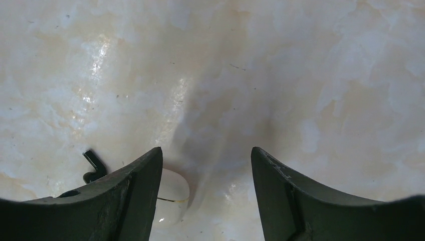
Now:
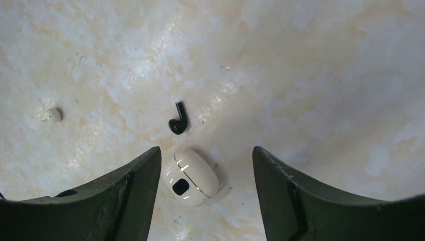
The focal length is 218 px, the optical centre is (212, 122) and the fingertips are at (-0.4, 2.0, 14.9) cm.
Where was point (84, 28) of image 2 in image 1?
out of view
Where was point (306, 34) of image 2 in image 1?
[190, 31]
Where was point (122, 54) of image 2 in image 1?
out of view
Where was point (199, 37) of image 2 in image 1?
[79, 71]
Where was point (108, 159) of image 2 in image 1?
out of view
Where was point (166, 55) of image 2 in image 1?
[49, 104]
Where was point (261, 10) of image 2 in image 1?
[133, 20]
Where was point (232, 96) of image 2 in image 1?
[142, 123]
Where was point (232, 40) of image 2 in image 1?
[116, 64]
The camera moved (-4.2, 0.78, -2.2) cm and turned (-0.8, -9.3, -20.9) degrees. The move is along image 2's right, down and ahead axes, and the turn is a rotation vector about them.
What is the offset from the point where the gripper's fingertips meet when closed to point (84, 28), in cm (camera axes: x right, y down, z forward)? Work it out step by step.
Same point in image 1: out of view, so can't triangulate
Estimated depth ≈ 23.6 cm
Right of the camera ≈ -14.1 cm
Down from the camera ≈ -10.2 cm
From the fingertips = (right, down, depth) − fingertips = (-14.1, -10.2, 23.6) − (-0.4, 2.0, 14.9) = (-13.7, -12.2, 8.7) cm
Between the fingers? no
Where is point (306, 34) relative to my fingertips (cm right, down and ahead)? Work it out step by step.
Same point in image 1: (190, 31)
Lens distortion: small
Without the rotation = (190, 31) rotated by (0.8, 9.3, 20.9) degrees = (260, 31)
Shift in x = 260 − 306 = -46 px
Pixels from centre = 260 − 212 = 48 px
Depth = (focal length × move right − pixels from centre × move ahead) / shift = (218 × (-4.2) − 48 × (-2.2)) / (-46) = (-915.6 − (-105.6)) / (-46) = -810 / (-46) = 17.6 cm
Right of the camera = (x − centre x) × depth / focal length = (306 − 212) × 17.6 / 218 = 7.6 cm
Down from the camera = (y − centre y) × depth / focal length = (34 − 122) × 17.6 / 218 = -7.1 cm
From the fingertips = (right, down, depth) − fingertips = (7.6, -7.1, 17.6) − (-0.4, 2.0, 14.9) = (8.0, -9.1, 2.7) cm
Between the fingers? no
